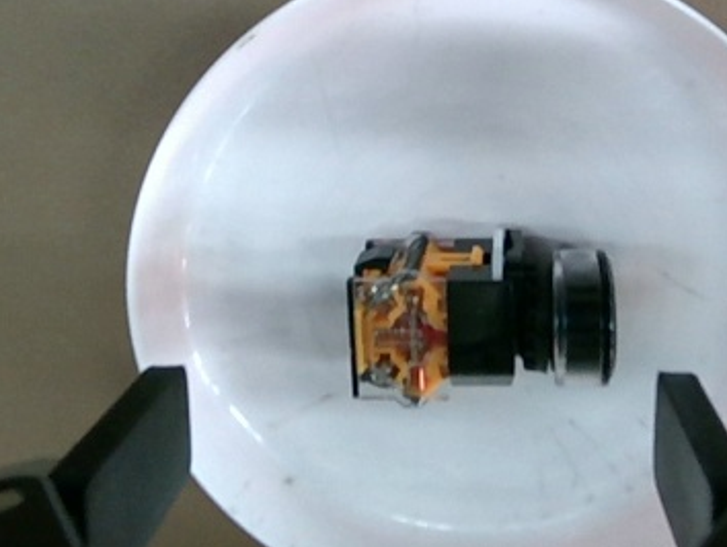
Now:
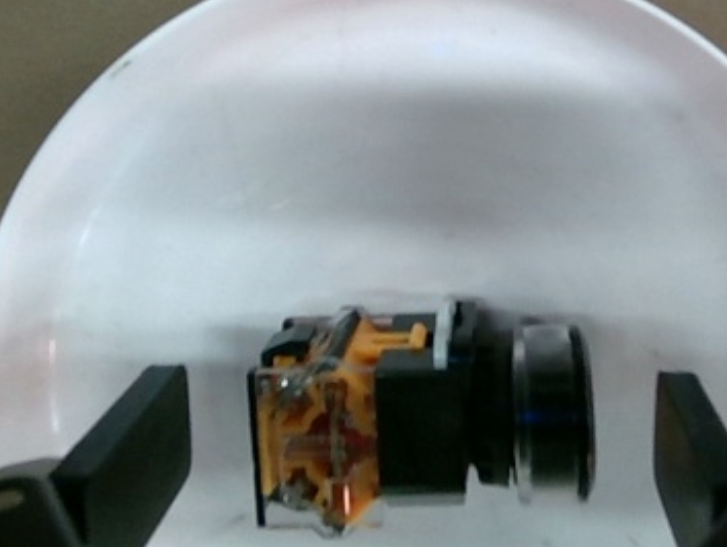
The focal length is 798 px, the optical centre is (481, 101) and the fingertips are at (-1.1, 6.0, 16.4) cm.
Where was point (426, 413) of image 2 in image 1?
[485, 315]
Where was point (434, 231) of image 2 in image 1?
[489, 172]
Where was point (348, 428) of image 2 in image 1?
[424, 324]
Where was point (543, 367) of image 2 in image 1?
[576, 281]
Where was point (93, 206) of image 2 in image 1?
[216, 149]
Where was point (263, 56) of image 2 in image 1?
[353, 29]
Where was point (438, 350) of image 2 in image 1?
[495, 266]
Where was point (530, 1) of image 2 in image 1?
out of view
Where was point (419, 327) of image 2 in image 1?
[477, 249]
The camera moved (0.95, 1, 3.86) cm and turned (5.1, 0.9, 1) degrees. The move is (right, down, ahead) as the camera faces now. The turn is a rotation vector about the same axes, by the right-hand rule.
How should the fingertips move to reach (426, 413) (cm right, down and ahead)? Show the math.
Match in image 1: (485, 315)
Lens distortion: small
Corrected for the turn = (485, 315) rotated by (-5.1, -0.9, -1) degrees = (477, 393)
Disparity in x = 477 − 426 = 51 px
Pixels from centre = 477 − 481 = -4 px
Depth = (focal length × move right − pixels from centre × move ahead) / disparity = (798 × 0.95 − (-4) × 3.86) / 51 = (758.1 − (-15.44)) / 51 = 773.54 / 51 = 15.2 cm
Right of the camera = (x − centre x) × depth / focal length = (426 − 481) × 15.2 / 798 = -1.0 cm
Down from the camera = (y − centre y) × depth / focal length = (413 − 101) × 15.2 / 798 = 5.9 cm
Offset = (right, down, depth) − fingertips = (-1.0, 5.9, 15.2) − (-1.1, 6.0, 16.4) = (0.1, -0.1, -1.2) cm
Would the fingertips close on that exact spot? yes
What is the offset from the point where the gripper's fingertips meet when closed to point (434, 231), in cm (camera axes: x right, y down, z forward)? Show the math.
Match in image 1: (489, 172)
Lens distortion: small
Corrected for the turn = (489, 172) rotated by (-5.1, -0.9, -1) degrees = (478, 244)
Disparity in x = 478 − 434 = 44 px
Pixels from centre = 478 − 481 = -3 px
Depth = (focal length × move right − pixels from centre × move ahead) / disparity = (798 × 0.95 − (-3) × 3.86) / 44 = (758.1 − (-11.58)) / 44 = 769.68 / 44 = 17.5 cm
Right of the camera = (x − centre x) × depth / focal length = (434 − 481) × 17.5 / 798 = -1.0 cm
Down from the camera = (y − centre y) × depth / focal length = (231 − 101) × 17.5 / 798 = 2.9 cm
Offset = (right, down, depth) − fingertips = (-1.0, 2.9, 17.5) − (-1.1, 6.0, 16.4) = (0.1, -3.1, 1.1) cm
Would the fingertips close on that exact spot? no
